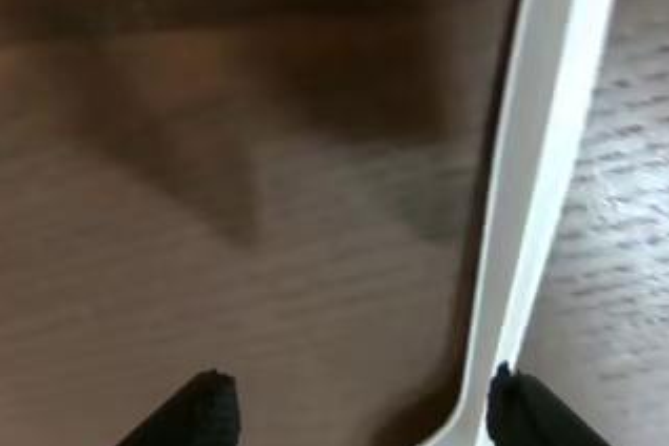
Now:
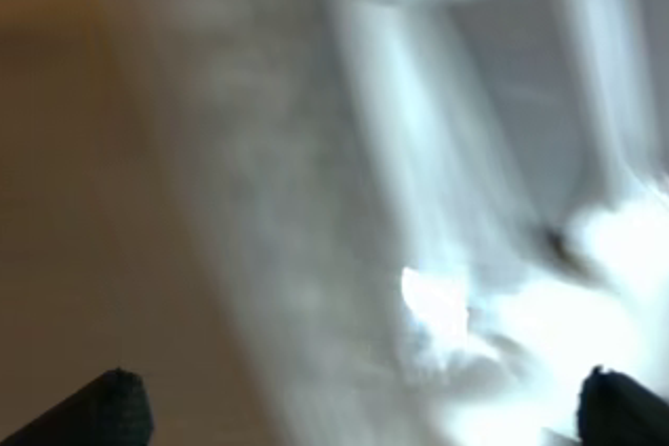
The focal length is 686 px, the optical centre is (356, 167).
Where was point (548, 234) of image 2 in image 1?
out of view
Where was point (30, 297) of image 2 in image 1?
[384, 412]
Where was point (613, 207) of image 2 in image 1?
out of view
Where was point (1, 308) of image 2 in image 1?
[332, 429]
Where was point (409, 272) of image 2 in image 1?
out of view
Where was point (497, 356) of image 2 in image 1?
out of view
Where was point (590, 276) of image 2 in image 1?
out of view
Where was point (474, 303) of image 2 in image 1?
out of view
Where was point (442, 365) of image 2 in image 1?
out of view
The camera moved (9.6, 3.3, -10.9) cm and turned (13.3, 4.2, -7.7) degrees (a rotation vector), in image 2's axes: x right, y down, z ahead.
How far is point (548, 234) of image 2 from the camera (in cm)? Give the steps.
In image 1: out of view, so can't triangulate
Depth ≈ 20.6 cm
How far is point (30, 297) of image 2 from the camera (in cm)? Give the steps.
In image 1: (384, 412)
Lens distortion: small
With the camera's turn undone = (384, 412) rotated by (-13.3, -4.2, 7.7) degrees = (285, 610)
Shift in y = 610 - 297 = 313 px
Pixels from centre = 610 - 167 = 443 px
Depth = (focal length * move down - pixels from centre * move ahead) / shift = (686 * 3.3 - 443 * (-10.9)) / 313 = (2263.8 - (-4828.7)) / 313 = 7092.5 / 313 = 22.7 cm
